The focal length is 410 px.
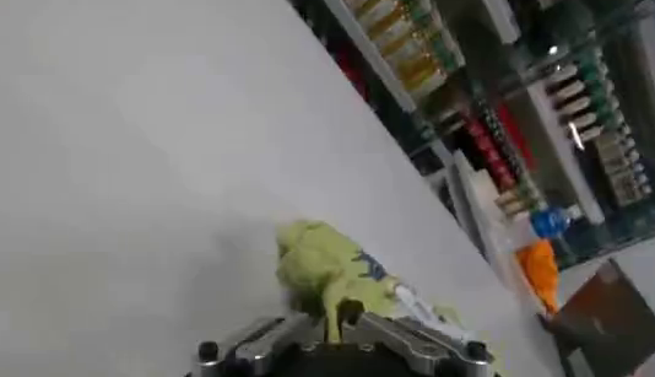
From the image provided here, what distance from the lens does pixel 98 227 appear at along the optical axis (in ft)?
0.516

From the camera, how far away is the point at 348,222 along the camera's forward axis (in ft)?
1.192

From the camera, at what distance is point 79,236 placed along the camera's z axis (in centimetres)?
14.8

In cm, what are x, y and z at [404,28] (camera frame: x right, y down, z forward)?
(22.4, -46.9, 122.4)

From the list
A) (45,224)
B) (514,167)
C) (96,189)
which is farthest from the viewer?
(514,167)

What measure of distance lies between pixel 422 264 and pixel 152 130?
0.361m

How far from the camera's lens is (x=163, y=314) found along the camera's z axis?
16.5cm

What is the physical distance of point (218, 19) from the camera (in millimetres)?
329

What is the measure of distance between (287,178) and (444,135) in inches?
49.11

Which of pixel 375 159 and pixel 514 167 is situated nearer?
pixel 375 159

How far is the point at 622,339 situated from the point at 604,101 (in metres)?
0.890

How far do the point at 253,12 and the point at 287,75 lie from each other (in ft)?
0.228

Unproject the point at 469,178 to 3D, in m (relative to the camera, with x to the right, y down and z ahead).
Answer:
(0.406, -0.027, 1.192)

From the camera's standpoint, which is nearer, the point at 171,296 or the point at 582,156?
the point at 171,296

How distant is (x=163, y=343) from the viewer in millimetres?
158

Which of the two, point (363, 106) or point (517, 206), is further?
point (517, 206)

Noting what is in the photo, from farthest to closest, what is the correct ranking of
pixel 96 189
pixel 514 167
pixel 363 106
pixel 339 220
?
pixel 514 167, pixel 363 106, pixel 339 220, pixel 96 189

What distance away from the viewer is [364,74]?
1451 millimetres

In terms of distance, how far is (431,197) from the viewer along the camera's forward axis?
65.4 centimetres

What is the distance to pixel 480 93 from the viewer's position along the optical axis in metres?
1.245

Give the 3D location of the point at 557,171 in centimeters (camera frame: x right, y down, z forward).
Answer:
(110.5, -8.0, 201.7)

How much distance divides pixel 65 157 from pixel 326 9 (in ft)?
4.444

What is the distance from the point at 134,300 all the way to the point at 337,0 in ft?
3.691
